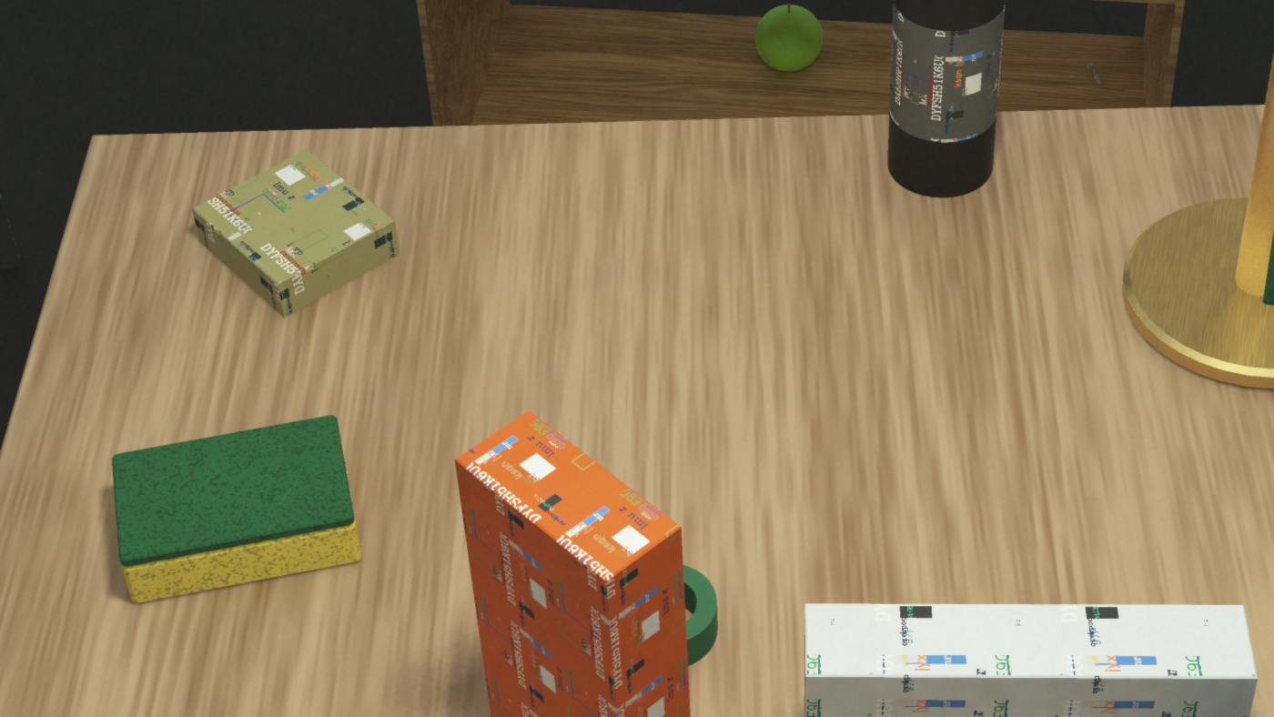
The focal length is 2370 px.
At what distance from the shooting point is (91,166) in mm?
1393

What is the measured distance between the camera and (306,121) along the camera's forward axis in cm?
286.4

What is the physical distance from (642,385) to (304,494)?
0.639 feet

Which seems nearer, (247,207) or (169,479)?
(169,479)

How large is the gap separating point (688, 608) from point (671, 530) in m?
0.203

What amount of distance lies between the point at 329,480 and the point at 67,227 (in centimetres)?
29.9

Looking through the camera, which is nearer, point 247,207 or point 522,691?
point 522,691

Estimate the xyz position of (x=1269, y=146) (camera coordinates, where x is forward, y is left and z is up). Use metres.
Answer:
(1.183, -0.315, 0.106)

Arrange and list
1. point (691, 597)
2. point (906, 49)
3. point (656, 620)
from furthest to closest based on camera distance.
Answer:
point (906, 49) > point (691, 597) > point (656, 620)

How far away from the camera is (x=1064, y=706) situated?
99.4 centimetres

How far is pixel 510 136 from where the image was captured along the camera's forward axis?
4.579 feet

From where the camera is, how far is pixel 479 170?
1.374 m

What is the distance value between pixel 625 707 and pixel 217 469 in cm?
29.1

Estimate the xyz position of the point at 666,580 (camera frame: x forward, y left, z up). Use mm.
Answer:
(944, -12, -88)

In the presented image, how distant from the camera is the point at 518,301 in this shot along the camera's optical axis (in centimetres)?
129.0

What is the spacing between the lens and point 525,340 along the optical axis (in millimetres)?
1268

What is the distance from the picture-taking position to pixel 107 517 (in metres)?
1.188
